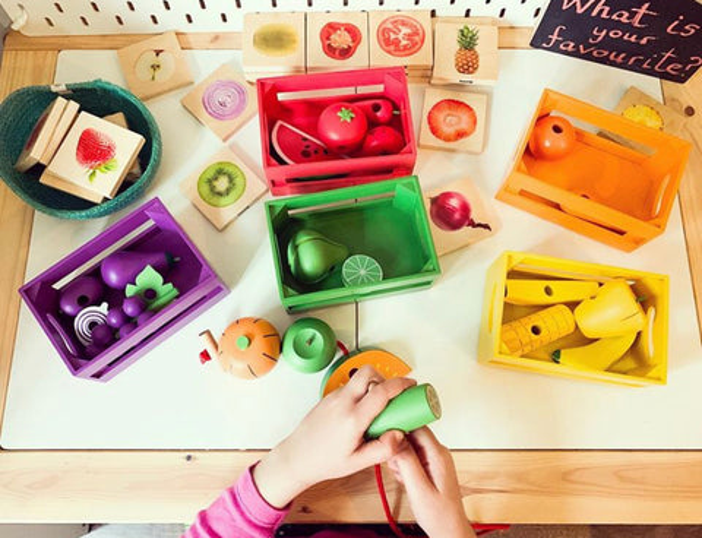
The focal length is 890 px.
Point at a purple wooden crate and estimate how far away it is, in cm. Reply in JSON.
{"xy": [158, 325], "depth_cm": 77.0}
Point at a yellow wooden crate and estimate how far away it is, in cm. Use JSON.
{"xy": [574, 272], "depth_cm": 79.0}
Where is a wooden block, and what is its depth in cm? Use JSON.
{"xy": [95, 154], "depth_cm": 80.3}
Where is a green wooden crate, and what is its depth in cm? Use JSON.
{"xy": [360, 233], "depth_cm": 82.7}
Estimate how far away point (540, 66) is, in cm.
87.8
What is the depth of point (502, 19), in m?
0.88
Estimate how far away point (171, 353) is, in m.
0.80
